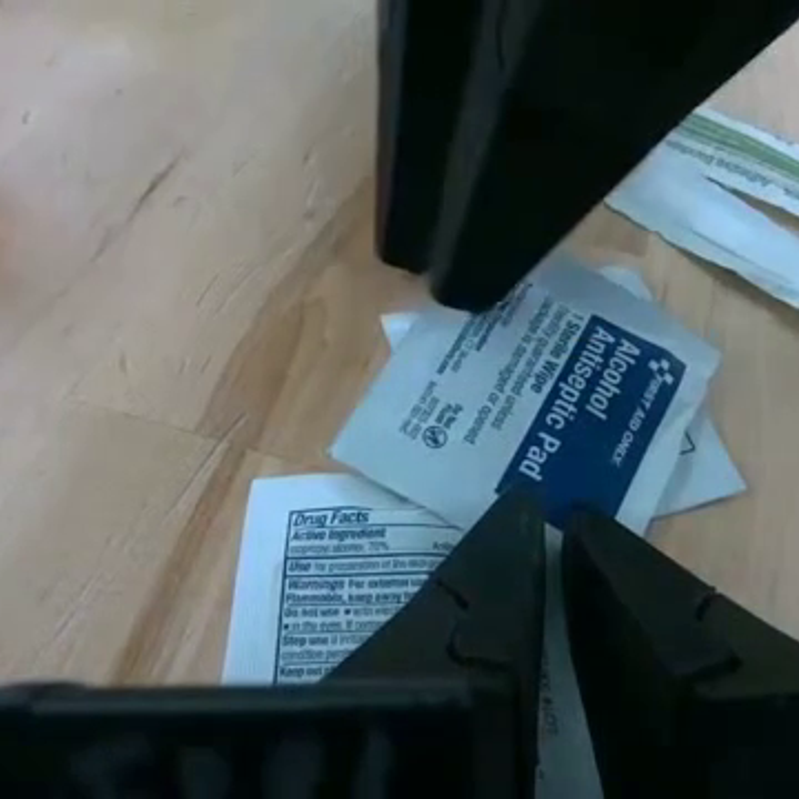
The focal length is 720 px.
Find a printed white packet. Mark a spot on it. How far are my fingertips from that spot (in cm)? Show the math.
Where the fingertips would meet: at (552, 531), depth ≈ 11.0 cm
Printed white packet: at (540, 391), depth ≈ 12.1 cm
Forward = object depth − fingertip depth = 12.1 − 11.0 = 1.1 cm
Right of the fingertips ≈ -0.1 cm
Down from the fingertips ≈ -2.1 cm
Total distance = √(forward² + right² + down²) = √(1.1² + (-0.1)² + (-2.1)²) = 2.4 cm
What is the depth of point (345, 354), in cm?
12.7
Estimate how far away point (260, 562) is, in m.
0.10
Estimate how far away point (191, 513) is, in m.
0.11
